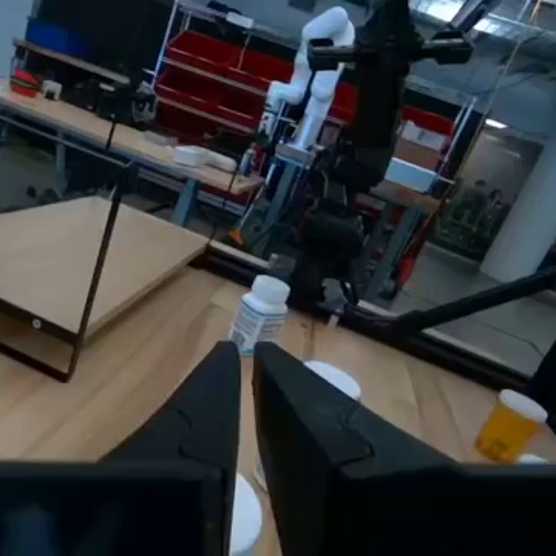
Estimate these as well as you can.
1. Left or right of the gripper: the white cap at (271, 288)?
right
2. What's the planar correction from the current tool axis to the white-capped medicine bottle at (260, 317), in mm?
Move 46 mm right and 167 mm down.
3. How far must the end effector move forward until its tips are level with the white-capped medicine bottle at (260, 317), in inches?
15.9 in in the pointing direction.
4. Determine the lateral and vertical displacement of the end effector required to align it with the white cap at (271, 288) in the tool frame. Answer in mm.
Move 58 mm right and 138 mm down.
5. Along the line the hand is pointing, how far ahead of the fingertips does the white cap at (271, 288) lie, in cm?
41.8 cm forward.
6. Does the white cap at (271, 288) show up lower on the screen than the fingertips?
No.
